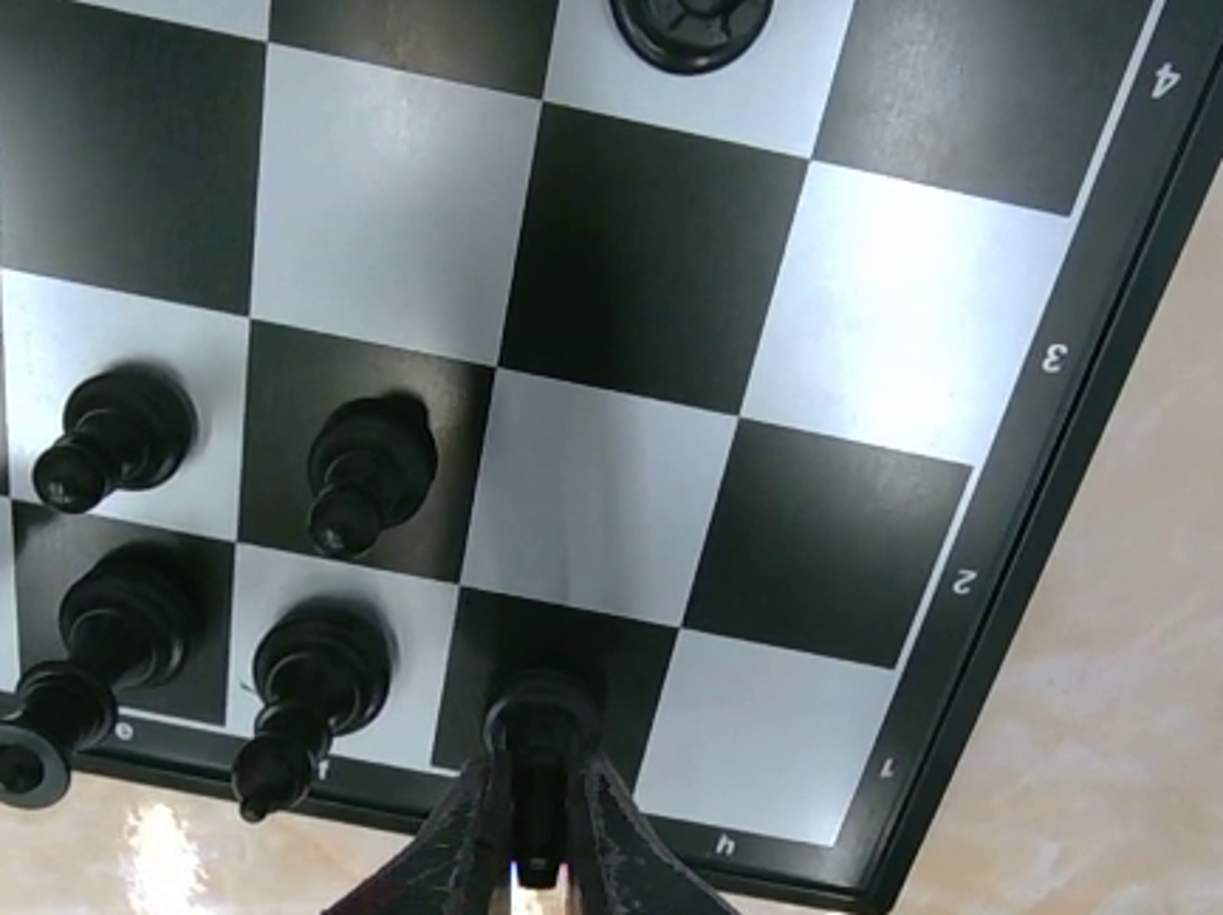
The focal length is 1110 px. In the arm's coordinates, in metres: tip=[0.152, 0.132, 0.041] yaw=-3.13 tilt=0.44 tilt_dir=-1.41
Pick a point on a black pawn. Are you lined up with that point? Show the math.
Black pawn: at (128, 419)
Spot straight below the gripper: (546, 747)
Offset right in the image ≈ -0.052 m
Offset up in the image ≈ 0.046 m
Image right, in the arm's axes = (cos(yaw), sin(yaw)) = (cos(-3.13), sin(-3.13)) = (-1.000, -0.012)
Image up, in the arm's axes = (-sin(yaw), cos(yaw)) = (0.012, -1.000)
Move = offset right × image right + offset up × image up = -0.052 × (-1.000, -0.012) + 0.046 × (0.012, -1.000) = (0.053, -0.045) m
Target = tip + move = (0.152, 0.132) + (0.053, -0.045) = (0.205, 0.087) m
Distance to move = √(0.053² + (-0.045)²) = 0.070 m
Lined up (within 0.02 m)? 0.070 ≥ 0.02, so no
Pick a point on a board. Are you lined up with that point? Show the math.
Board: at (769, 334)
Spot straight below the gripper: (546, 747)
Offset right in the image ≈ 0.027 m
Offset up in the image ≈ 0.056 m
Image right, in the arm's axes = (cos(yaw), sin(yaw)) = (cos(-3.13), sin(-3.13)) = (-1.000, -0.012)
Image up, in the arm's axes = (-sin(yaw), cos(yaw)) = (0.012, -1.000)
Move = offset right × image right + offset up × image up = 0.027 × (-1.000, -0.012) + 0.056 × (0.012, -1.000) = (-0.026, -0.056) m
Target = tip + move = (0.152, 0.132) + (-0.026, -0.056) = (0.126, 0.076) m
Distance to move = √((-0.026)² + (-0.056)²) = 0.062 m
Lined up (within 0.02 m)? 0.062 ≥ 0.02, so no
